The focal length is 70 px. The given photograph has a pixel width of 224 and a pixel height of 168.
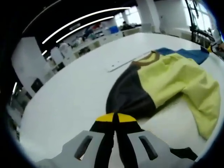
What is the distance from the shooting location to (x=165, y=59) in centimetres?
18.0

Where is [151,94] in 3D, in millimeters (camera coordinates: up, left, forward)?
(-24, -70, 128)

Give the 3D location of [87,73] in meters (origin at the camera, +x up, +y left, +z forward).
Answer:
(0.038, 0.134, 0.338)

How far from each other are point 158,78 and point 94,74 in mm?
241

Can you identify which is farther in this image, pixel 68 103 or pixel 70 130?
pixel 68 103

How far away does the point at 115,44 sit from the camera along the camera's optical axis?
0.62 metres

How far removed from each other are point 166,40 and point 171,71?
458mm

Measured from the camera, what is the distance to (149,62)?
22.0 centimetres

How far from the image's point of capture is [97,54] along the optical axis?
54.7 cm

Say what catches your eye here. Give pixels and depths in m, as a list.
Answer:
- table (70,94): 0.260 m

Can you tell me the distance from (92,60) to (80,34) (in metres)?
5.93

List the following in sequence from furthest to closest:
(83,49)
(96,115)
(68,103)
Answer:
(83,49), (68,103), (96,115)

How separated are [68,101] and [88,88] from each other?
9.5 centimetres

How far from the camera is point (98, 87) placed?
23.1 cm

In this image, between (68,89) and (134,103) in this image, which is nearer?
(134,103)

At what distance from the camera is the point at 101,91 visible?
8.48 inches

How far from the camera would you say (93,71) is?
0.34 m

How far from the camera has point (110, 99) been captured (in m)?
0.16
